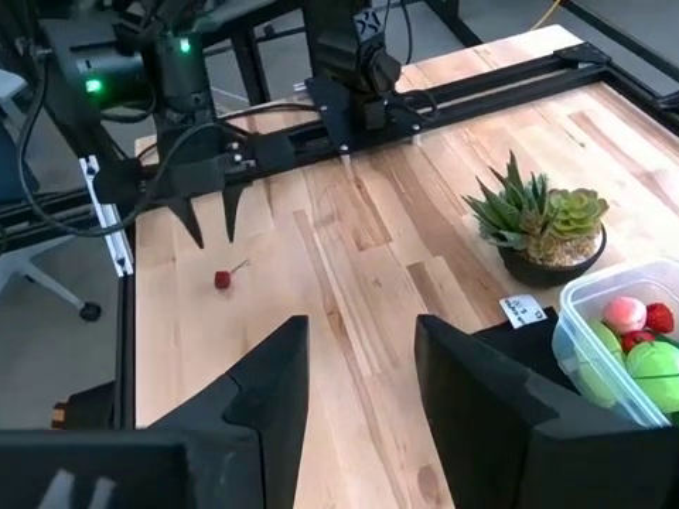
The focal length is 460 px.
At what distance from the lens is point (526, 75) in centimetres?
73.0

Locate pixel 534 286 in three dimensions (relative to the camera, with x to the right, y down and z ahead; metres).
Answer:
(0.202, 0.033, 0.483)

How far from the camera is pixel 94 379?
1419 mm

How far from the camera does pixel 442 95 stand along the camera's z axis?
71.5cm

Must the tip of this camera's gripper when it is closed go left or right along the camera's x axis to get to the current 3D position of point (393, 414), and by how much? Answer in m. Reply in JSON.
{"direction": "right", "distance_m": 0.043}

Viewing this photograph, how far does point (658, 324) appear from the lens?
0.403 metres

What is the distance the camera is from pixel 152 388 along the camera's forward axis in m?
0.462

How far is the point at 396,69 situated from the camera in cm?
60.3

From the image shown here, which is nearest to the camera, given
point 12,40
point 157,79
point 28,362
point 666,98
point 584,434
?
point 584,434

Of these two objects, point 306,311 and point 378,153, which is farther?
point 378,153

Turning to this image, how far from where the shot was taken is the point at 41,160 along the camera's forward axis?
1924 millimetres

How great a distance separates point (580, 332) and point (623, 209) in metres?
0.263

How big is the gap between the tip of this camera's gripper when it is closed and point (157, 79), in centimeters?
33.0

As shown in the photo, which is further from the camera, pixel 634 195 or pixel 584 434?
pixel 634 195

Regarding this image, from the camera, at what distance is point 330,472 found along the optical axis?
39.5cm

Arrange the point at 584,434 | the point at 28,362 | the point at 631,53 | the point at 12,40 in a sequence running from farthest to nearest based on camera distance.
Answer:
the point at 631,53 > the point at 28,362 > the point at 12,40 > the point at 584,434

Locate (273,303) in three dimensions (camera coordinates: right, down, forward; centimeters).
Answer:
(-7.4, 5.5, 51.5)

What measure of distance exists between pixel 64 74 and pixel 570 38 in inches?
31.22

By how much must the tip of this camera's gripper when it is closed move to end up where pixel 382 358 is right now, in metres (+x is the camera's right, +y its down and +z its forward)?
(0.036, 0.085, 0.350)

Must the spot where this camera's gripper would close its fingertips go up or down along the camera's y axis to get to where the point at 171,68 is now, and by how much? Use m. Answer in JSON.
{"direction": "up", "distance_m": 0.165}

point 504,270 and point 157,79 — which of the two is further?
point 504,270

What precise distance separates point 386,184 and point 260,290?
0.735 feet

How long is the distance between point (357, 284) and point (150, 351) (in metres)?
0.238

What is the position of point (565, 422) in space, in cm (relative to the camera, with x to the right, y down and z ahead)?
(2.9, 2.1, 5.9)

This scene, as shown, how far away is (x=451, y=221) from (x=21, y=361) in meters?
1.560

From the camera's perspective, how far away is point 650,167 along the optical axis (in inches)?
23.06

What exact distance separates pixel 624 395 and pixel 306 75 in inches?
91.53
